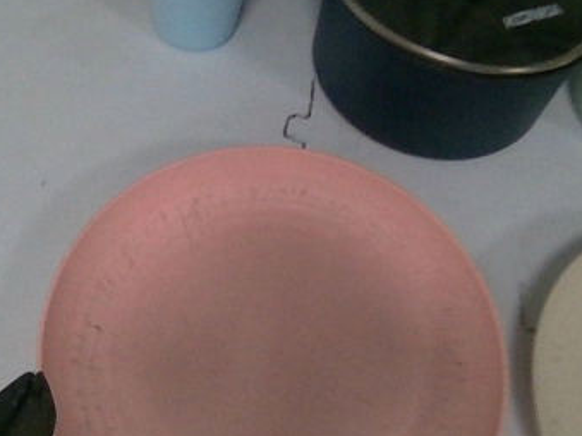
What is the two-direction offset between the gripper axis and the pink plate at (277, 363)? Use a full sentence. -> The sideways and vertical offset from the gripper's axis to the pink plate at (277, 363) is 2 mm to the right and 163 mm down.
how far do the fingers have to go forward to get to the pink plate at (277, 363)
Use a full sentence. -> Along the gripper's pointing direction, the pink plate at (277, 363) lies ahead of the fingertips by 194 mm.
